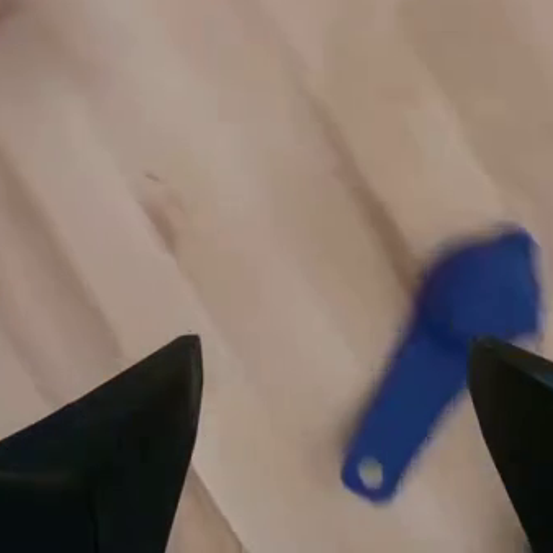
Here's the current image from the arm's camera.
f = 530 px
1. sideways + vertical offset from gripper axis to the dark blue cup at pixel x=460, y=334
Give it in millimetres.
Right by 60 millimetres and down by 51 millimetres
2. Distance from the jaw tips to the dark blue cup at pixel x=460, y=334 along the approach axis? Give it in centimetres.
10.4 centimetres
